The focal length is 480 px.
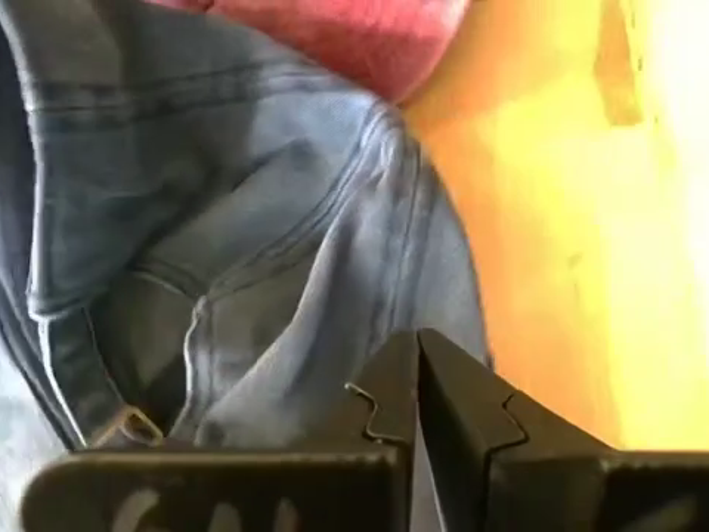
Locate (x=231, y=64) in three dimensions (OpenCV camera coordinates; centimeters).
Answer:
(-3.9, -6.5, 15.6)

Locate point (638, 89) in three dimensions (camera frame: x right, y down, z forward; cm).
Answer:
(9.2, -5.7, 15.0)

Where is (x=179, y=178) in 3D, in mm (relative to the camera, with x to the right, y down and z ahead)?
(-58, -29, 162)

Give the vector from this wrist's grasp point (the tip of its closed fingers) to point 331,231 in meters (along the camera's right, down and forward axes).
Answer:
(-0.022, -0.031, 0.034)

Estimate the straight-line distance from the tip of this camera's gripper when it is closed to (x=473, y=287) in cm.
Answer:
3.7

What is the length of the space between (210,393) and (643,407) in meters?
0.124

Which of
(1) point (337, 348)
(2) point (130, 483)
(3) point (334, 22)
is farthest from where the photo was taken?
(3) point (334, 22)

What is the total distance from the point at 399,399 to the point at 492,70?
0.448 feet

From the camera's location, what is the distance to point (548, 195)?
0.149 meters

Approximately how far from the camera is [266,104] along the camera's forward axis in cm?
15.8

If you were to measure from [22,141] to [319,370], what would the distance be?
11.7 cm

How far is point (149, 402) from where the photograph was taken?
0.509 ft

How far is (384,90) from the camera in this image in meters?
0.166

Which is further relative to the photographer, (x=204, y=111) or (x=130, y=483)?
(x=204, y=111)

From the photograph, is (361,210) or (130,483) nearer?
(130,483)

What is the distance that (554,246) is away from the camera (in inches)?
5.71

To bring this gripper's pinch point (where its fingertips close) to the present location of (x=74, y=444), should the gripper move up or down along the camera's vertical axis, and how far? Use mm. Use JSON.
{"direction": "down", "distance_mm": 35}

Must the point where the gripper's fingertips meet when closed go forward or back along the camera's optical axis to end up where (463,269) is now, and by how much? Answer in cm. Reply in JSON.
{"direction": "forward", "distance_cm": 3.0}

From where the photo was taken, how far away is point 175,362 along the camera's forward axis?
0.516 feet

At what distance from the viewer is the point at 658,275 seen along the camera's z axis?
13.5cm

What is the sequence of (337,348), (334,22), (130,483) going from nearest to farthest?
(130,483) < (337,348) < (334,22)

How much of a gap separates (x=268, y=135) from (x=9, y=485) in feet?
0.462

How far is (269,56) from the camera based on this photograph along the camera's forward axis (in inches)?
6.12

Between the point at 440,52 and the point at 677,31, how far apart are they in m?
0.077

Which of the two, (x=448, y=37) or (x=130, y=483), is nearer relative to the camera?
(x=130, y=483)

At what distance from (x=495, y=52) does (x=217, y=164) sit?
10.5 centimetres

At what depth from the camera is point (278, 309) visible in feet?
0.495
